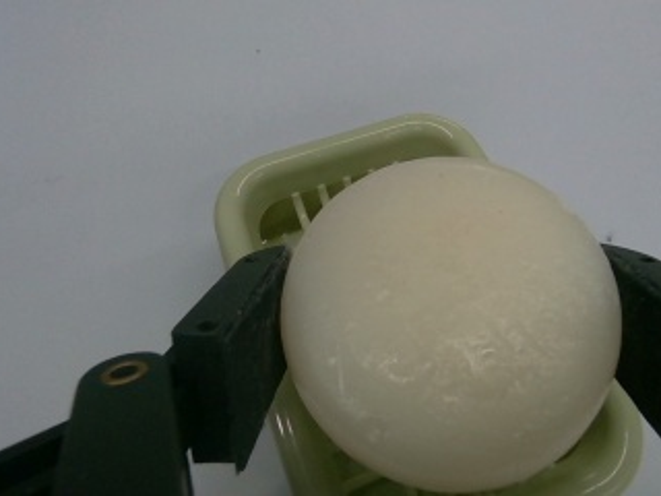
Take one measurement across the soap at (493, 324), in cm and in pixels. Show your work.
Physical span ≈ 5.9 cm
Endpoints: (284, 324), (620, 324)
Apparent span = 620 - 284 = 336 px
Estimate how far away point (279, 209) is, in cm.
14.6
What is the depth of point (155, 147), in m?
0.176
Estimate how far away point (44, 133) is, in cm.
17.6
